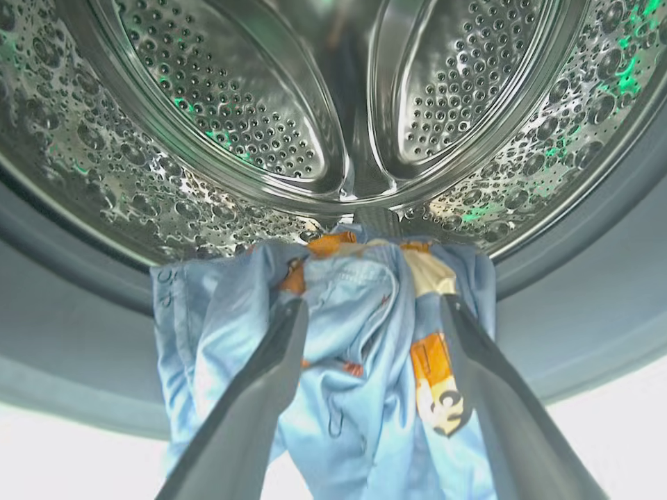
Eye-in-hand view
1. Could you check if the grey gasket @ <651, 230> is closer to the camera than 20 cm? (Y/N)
Y.
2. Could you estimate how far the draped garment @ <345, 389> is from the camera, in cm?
15.3
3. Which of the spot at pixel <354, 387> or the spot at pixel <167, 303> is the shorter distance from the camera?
spot at pixel <354, 387>
